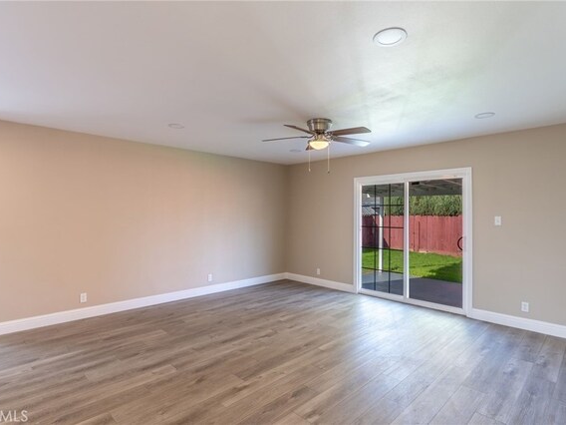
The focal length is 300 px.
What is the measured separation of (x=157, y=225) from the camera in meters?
5.16

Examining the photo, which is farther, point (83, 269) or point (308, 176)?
point (308, 176)

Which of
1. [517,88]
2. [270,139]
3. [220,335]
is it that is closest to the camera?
[517,88]

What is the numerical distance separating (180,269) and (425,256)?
4.28 meters

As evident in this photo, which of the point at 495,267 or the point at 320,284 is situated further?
the point at 320,284

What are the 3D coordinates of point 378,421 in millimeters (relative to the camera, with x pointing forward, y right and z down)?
(2194, 693, 1519)

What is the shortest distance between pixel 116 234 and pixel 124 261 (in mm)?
441

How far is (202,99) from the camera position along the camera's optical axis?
3.10m

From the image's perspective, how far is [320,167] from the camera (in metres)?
6.53

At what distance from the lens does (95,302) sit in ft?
14.8

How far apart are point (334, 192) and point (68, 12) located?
5.07 m

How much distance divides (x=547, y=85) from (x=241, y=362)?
386 cm

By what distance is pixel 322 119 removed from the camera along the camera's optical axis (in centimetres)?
360

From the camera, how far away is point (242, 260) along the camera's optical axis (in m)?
6.32

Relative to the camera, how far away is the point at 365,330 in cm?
393

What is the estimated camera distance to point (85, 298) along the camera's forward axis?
4423mm

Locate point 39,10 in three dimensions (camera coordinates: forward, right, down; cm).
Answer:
(177, -140, -116)

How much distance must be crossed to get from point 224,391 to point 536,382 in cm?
279

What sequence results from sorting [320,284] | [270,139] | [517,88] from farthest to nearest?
[320,284], [270,139], [517,88]

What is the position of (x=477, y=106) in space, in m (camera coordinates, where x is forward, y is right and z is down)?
(3.17, 2.06, -1.12)

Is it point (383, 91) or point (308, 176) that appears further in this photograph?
point (308, 176)

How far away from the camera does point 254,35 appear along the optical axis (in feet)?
6.48

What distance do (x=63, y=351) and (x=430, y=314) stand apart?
4778mm
